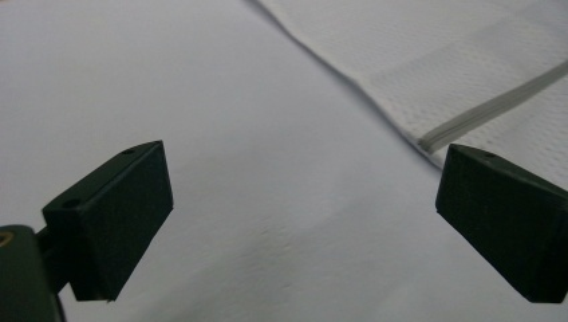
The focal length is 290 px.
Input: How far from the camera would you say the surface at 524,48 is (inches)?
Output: It's 9.9in away.
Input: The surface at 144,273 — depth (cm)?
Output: 12.6cm from the camera.
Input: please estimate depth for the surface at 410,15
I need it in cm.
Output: Maybe 27.8cm.
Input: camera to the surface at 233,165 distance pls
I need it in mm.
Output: 164mm.
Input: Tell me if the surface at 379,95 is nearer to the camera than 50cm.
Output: Yes
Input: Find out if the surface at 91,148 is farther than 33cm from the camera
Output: No
